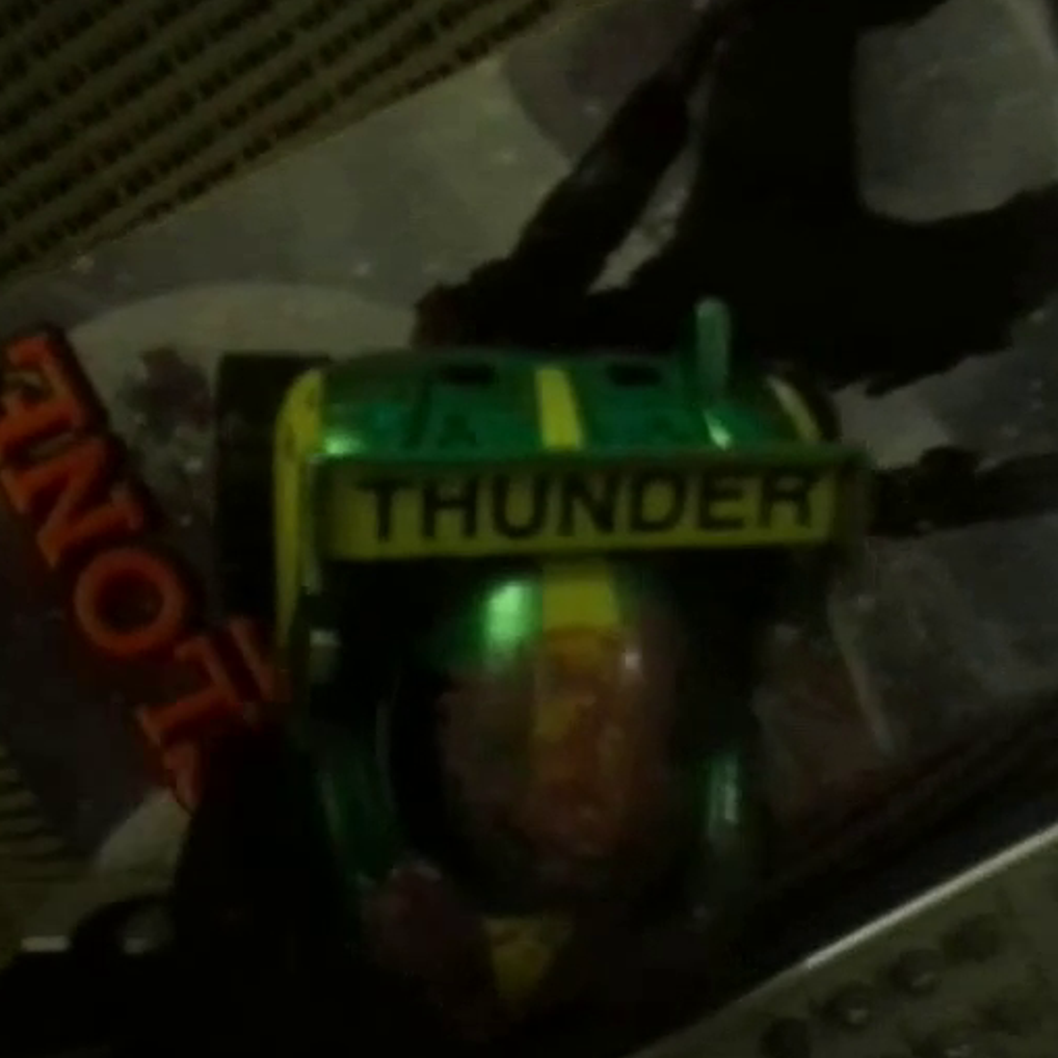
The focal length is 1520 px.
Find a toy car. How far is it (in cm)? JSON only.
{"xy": [543, 526], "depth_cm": 14.4}
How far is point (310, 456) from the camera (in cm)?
14.2
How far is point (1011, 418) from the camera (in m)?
0.18
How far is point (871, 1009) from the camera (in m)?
0.23
